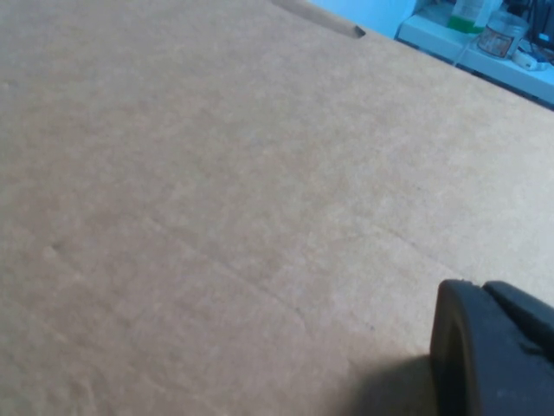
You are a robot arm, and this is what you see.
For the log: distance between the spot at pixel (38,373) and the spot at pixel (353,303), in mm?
76mm.
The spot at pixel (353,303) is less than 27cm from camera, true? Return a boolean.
True
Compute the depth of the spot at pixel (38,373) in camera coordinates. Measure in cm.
11.0cm.
